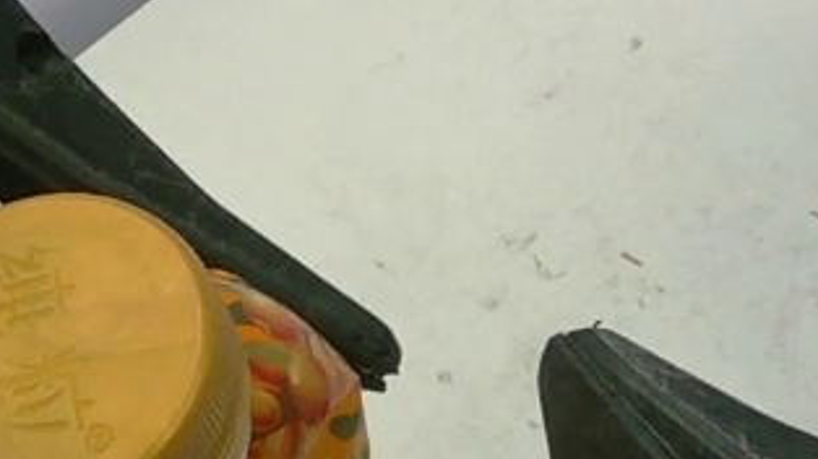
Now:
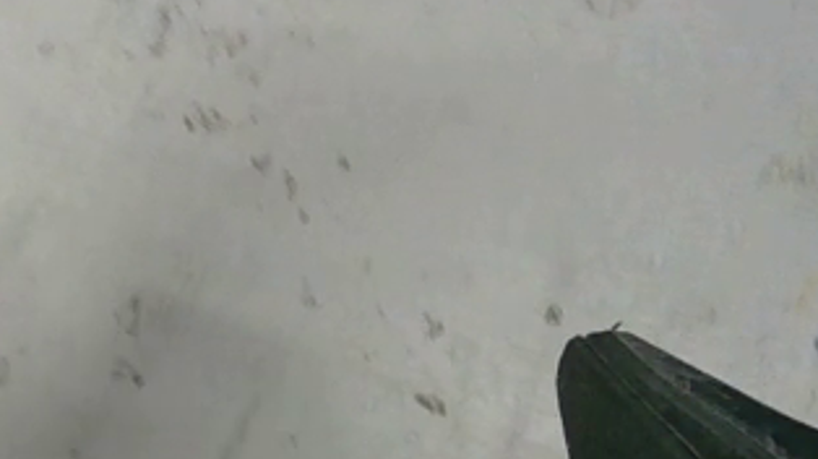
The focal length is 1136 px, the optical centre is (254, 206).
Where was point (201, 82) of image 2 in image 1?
out of view
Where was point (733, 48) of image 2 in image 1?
out of view
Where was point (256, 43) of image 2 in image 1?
out of view
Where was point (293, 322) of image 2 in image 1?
out of view
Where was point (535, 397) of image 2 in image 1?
out of view
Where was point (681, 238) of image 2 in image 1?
out of view
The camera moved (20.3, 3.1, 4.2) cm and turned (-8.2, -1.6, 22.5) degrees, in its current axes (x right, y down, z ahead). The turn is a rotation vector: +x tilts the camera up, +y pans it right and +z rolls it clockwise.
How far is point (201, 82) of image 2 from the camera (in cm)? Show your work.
In image 1: out of view, so can't triangulate
Estimated depth ≈ 43.9 cm
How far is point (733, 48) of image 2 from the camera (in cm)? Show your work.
In image 1: out of view, so can't triangulate
Estimated depth ≈ 33.7 cm
